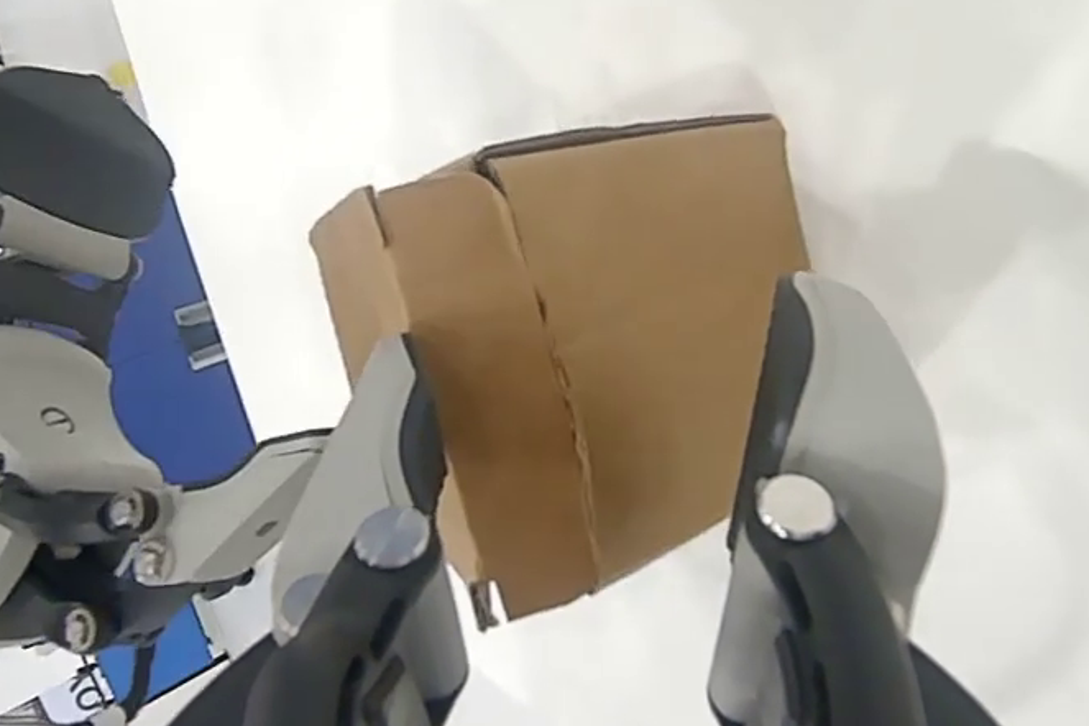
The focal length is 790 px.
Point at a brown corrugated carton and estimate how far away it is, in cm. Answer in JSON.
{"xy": [578, 293], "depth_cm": 13.9}
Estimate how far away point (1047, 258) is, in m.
0.15
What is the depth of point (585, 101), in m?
0.22
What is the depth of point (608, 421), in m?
0.14
